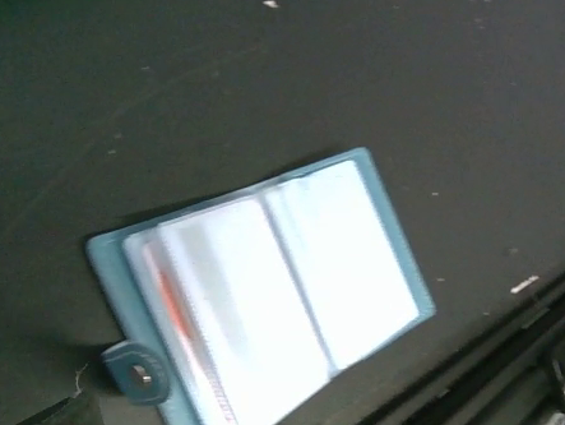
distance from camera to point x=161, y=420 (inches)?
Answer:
The camera is 7.7 in from point x=161, y=420.
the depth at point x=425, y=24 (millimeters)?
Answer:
390 mm or so.
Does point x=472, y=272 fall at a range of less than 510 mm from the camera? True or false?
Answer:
True
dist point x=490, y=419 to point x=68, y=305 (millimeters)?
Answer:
Around 272 mm, point to point.
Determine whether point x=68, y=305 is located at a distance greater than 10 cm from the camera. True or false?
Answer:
True
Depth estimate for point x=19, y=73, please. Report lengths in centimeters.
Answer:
Its depth is about 20.4 cm.
